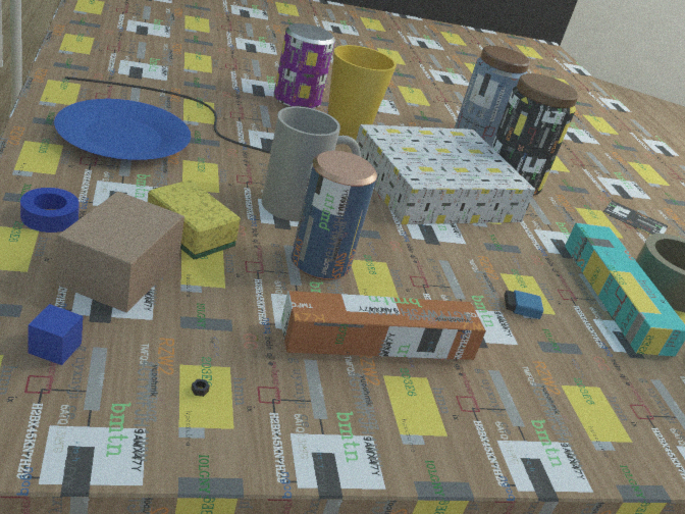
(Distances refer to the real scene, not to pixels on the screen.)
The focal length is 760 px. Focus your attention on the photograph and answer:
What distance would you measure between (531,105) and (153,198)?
1.666 feet

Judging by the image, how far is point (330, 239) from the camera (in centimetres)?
76.7

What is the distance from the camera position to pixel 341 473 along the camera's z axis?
593mm

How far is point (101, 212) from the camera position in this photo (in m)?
0.711

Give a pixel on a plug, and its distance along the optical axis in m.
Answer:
[524, 304], 0.824 m

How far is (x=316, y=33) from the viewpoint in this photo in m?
1.115

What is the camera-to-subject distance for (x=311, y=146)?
2.723ft

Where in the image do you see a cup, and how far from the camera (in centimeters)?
[358, 86], 104.0 centimeters

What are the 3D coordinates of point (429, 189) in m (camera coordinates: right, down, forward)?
(0.104, -0.081, 0.915)

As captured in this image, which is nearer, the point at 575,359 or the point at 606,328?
the point at 575,359

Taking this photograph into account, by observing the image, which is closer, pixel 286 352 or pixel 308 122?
pixel 286 352

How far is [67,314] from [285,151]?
31.5cm

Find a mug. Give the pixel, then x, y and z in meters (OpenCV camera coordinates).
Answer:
(298, 157), at (-0.049, -0.109, 0.837)

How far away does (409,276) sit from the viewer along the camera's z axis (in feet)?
2.763

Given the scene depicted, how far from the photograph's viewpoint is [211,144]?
0.994 meters

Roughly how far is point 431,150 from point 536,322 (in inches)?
11.59

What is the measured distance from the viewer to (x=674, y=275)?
89.4 cm

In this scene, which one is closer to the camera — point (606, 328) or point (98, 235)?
point (98, 235)

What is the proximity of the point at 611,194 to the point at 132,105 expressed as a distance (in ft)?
2.317

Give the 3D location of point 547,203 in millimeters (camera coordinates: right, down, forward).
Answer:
(289, -75, 1076)
